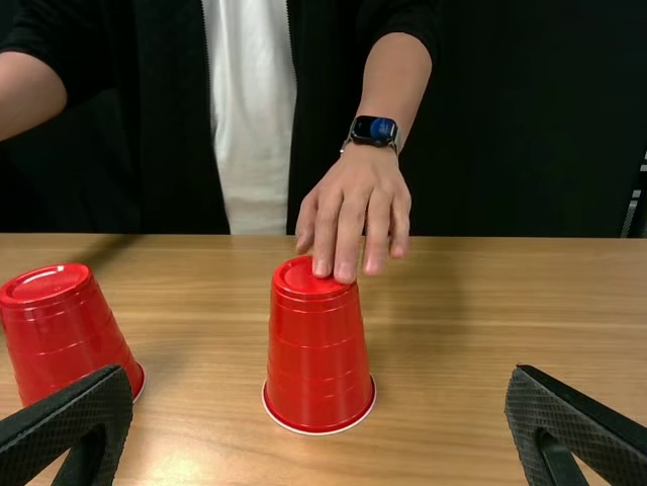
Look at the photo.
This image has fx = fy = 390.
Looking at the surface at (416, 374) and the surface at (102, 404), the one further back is the surface at (416, 374).
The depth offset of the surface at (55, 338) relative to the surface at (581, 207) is -68 cm.
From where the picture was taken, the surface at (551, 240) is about 59 cm away.
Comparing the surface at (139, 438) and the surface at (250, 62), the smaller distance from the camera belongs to the surface at (139, 438).
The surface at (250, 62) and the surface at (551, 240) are 52 cm apart.
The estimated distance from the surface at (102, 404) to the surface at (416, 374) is 31 cm.
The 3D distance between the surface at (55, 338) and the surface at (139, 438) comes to 10 cm.
